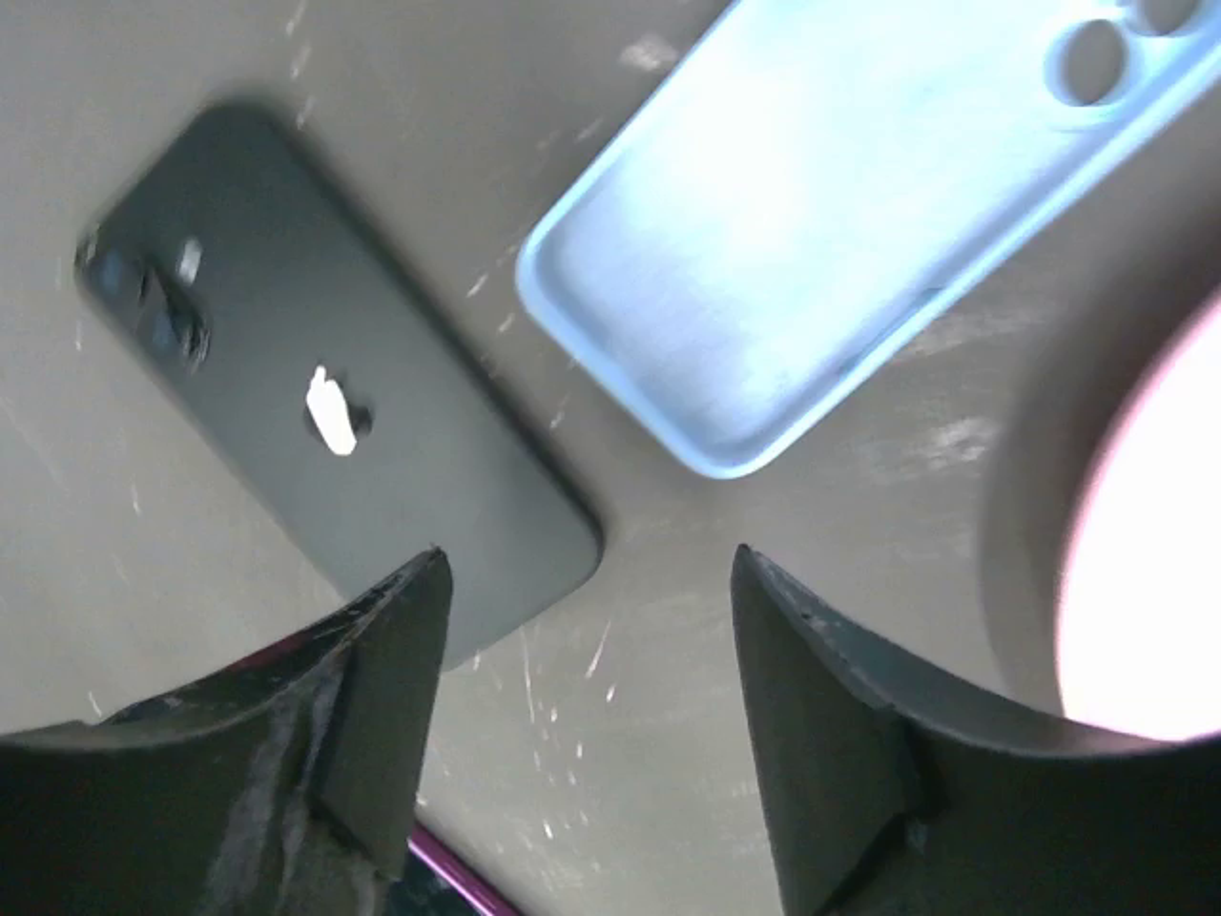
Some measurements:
Measure how far the light blue case at (842, 161) and the black phone at (243, 277) are from each other. (in cm) Tell me briefly. Answer: Roughly 14.6 centimeters.
What is the longest measurement of the black phone? (in cm) Tell me briefly. Answer: About 14.6 centimeters, I think.
Where along the depth axis is the light blue case, counting from the camera? (in cm) Tell me briefly. Answer: 16.5 centimeters from the camera.
